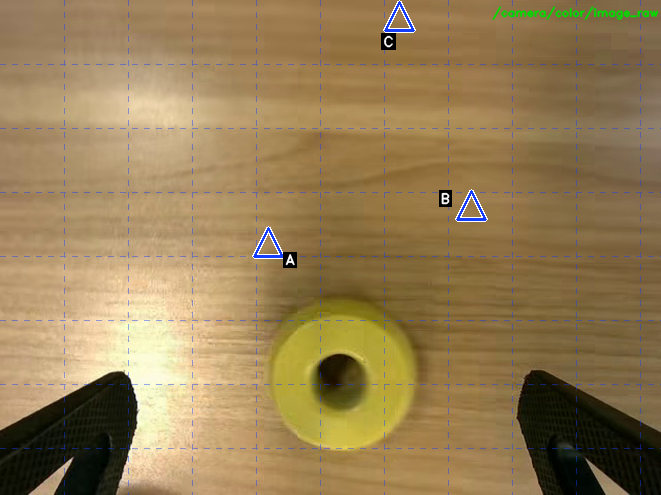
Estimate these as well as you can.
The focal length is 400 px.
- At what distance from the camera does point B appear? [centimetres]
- 14.0 cm
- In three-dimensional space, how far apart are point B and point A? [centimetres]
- 7.3 cm
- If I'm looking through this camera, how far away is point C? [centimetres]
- 13.9 cm
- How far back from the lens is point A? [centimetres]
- 14.3 cm
